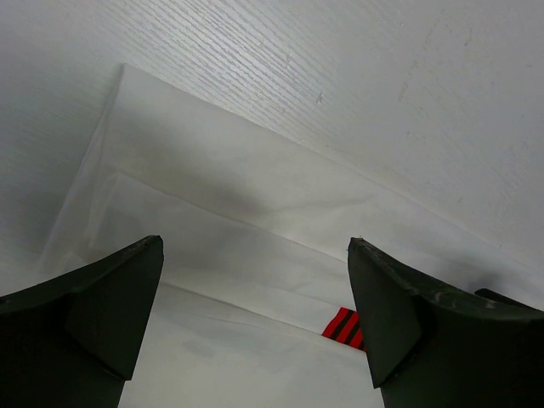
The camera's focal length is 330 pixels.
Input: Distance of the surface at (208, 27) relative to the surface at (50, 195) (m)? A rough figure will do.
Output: approx 0.13 m
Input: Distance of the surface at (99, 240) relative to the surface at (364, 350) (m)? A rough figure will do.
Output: approx 0.25 m
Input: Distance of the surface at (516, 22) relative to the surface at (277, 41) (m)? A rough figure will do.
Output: approx 0.19 m
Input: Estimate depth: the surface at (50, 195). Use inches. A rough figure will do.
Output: 7 in or so.
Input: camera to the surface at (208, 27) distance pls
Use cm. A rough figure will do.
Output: About 18 cm from the camera.
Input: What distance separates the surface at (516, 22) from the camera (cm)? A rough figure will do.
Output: I'd say 24 cm.
